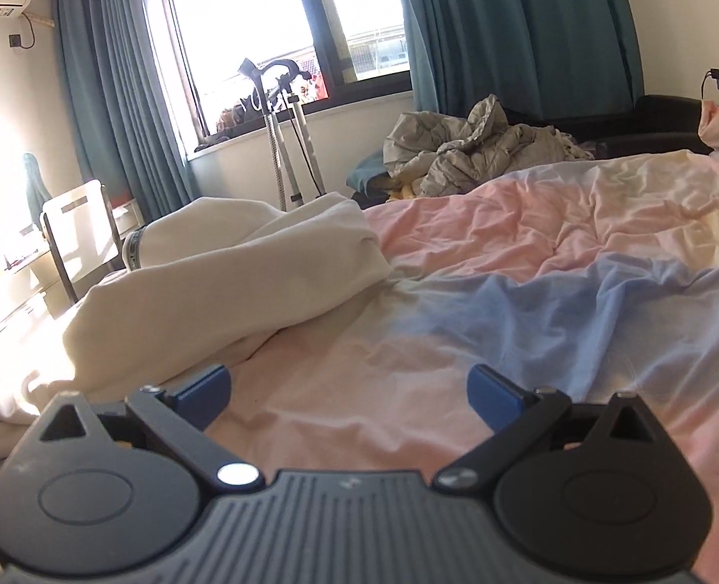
The z-distance from the camera to the bed at 532,258 is 1.5 feet.
Measured point to point, the cream garment at 205,277 and point 66,266 are 4.1 feet apart.
Point 66,266 appears at a camera distance of 3.7 feet.
The distance between the lens and the cream garment at 205,277 is 1.1 feet.
From the lens, point 182,57 is about 5.3 feet away.
Seen from the camera, point 413,67 lies at a depth of 4.6 feet.
Measured from the camera, point 374,161 is 4.9 feet away.
Measured from the camera, point 323,76 is 5.3 feet away.
